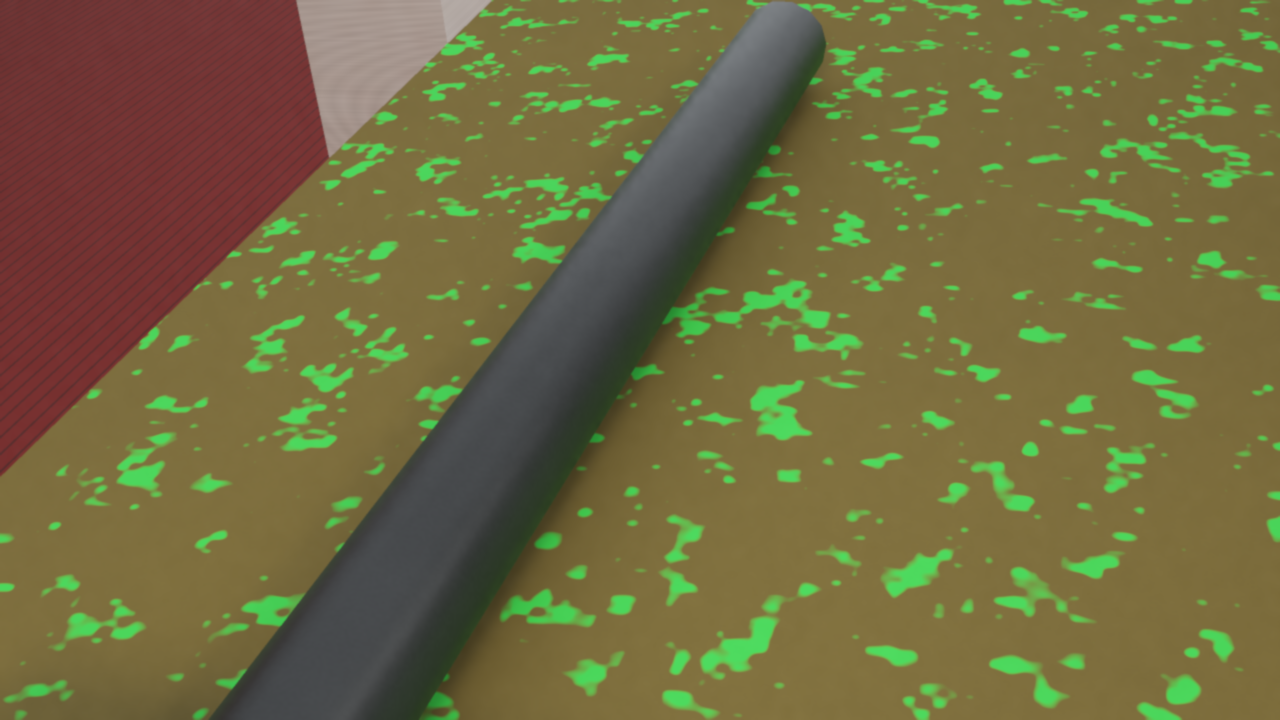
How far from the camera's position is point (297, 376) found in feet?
1.06

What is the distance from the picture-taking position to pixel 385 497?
0.24 meters

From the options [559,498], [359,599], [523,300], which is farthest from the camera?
[523,300]

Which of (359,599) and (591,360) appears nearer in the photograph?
(359,599)

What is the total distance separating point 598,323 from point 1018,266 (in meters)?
0.11

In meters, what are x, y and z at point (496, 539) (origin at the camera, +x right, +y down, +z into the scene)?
(-0.023, 0.029, 0.240)

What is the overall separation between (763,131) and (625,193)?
0.198ft

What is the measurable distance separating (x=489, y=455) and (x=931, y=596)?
2.99 inches

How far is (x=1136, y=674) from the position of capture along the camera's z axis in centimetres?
22.7

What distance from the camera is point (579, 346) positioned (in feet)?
0.91

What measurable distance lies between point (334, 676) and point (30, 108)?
310.3 cm

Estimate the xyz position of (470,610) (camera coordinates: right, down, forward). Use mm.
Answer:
(-26, 39, 231)

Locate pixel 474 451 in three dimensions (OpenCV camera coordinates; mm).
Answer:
(-27, 15, 248)

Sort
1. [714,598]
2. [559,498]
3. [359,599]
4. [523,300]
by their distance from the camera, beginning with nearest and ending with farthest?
[359,599] → [714,598] → [559,498] → [523,300]

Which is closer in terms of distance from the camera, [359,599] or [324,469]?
[359,599]

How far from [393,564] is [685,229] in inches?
4.88

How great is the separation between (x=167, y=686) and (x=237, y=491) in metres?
0.05

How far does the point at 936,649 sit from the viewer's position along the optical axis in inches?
9.24

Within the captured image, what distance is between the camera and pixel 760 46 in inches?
15.63

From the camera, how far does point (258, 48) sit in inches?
126.67

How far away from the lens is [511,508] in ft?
0.81

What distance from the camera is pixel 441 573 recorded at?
0.746 feet
